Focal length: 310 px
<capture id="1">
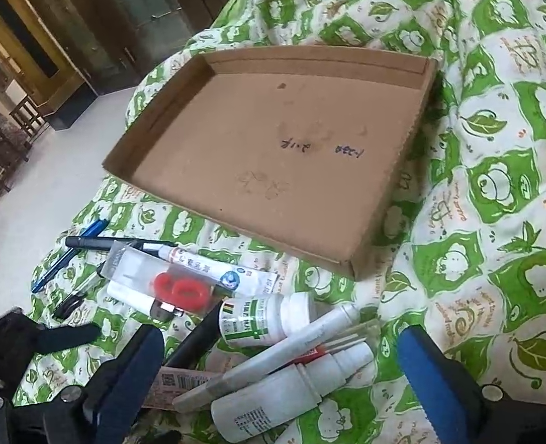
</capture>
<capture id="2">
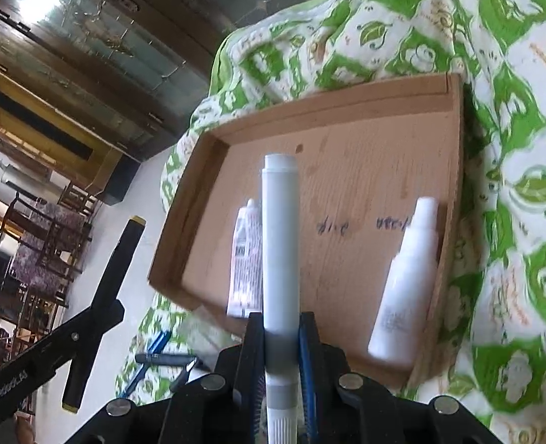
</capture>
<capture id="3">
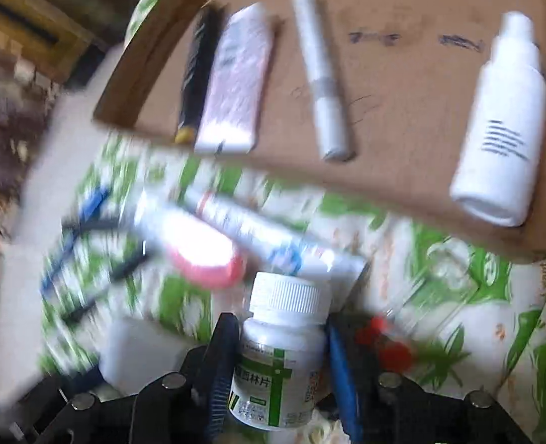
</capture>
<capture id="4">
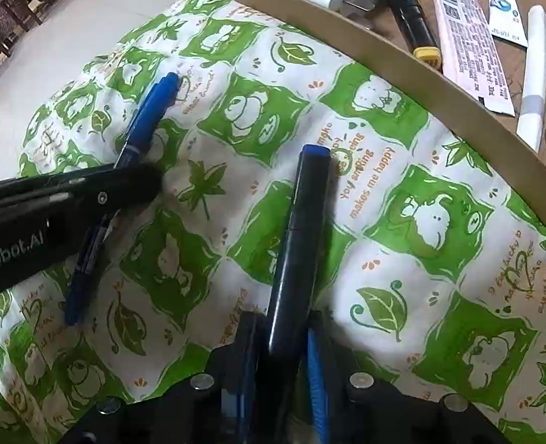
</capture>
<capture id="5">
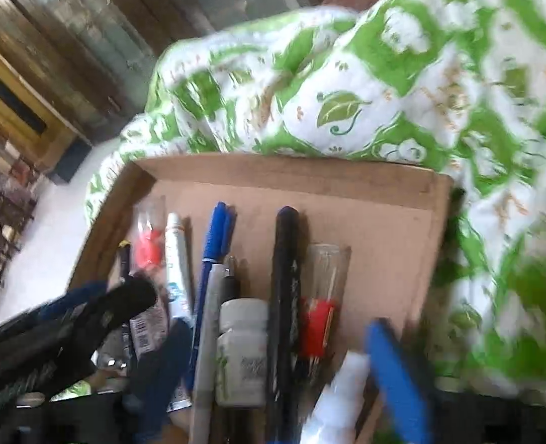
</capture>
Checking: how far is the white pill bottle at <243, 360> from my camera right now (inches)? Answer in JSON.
{"estimate_in": 5.7}

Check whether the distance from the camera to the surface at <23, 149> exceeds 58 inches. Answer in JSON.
{"estimate": true}

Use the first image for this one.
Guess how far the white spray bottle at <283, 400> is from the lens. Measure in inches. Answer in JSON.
{"estimate_in": 5.8}

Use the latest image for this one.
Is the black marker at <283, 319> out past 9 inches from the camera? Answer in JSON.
{"estimate": false}

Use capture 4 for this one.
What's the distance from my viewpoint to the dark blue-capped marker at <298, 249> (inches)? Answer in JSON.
{"estimate_in": 4.2}

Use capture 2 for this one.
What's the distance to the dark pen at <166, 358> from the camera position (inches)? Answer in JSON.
{"estimate_in": 11.4}

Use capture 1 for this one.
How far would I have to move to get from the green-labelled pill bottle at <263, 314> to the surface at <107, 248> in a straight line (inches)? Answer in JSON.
{"estimate_in": 7.4}

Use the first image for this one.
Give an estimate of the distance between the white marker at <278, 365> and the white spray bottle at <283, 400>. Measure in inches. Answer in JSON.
{"estimate_in": 0.8}

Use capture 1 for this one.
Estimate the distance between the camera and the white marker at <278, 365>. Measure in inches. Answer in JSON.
{"estimate_in": 6.4}

